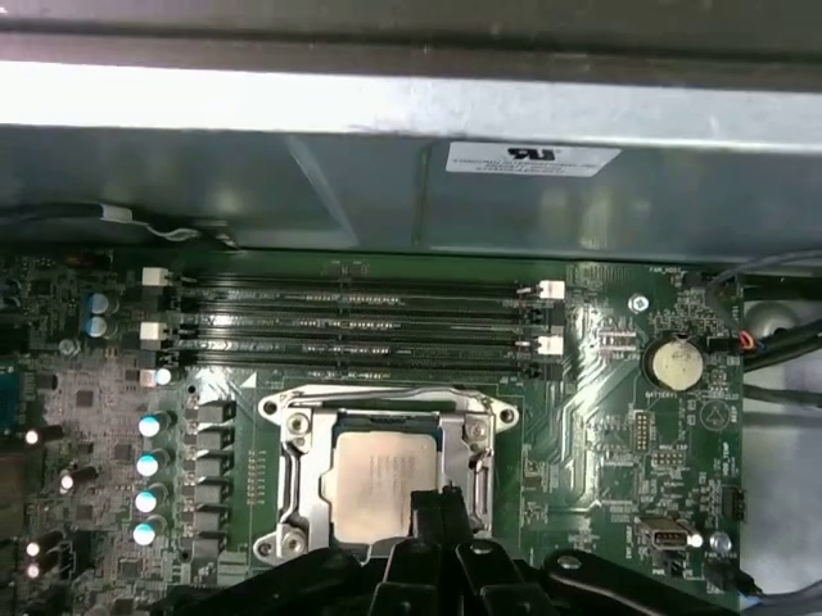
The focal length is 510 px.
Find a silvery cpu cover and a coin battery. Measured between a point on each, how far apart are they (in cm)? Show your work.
Silvery cpu cover: pixel (298, 479), depth ≈ 19.7 cm
Coin battery: pixel (677, 363), depth ≈ 19.9 cm
Gap in the image plane ≈ 15.5 cm
Depth gap = 19.9 − 19.7 = 0.2 cm
Distance = √(gap in the image plane² + depth gap²) = √(15.5² + 0.2²) = 15.5 cm
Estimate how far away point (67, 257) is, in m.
0.190
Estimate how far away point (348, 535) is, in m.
0.194
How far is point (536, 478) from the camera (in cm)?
20.2
